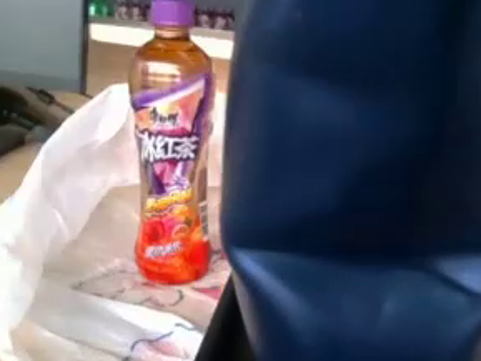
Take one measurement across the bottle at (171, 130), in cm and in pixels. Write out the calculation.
Real span ≈ 21.6 cm
Endpoints: (171, 0), (171, 283)
Apparent span = 283 - 0 = 283 px
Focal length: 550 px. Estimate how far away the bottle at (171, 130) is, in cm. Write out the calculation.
Depth = focal length · real span / apparent span = 550 · 21.6 / 283 = 42.0 cm
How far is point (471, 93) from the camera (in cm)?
4.9
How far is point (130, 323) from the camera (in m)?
0.39
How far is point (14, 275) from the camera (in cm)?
35.9
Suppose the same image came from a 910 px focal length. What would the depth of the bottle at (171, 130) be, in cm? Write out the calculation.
Depth = focal length · real span / apparent span = 910 · 21.6 / 283 = 69.5 cm
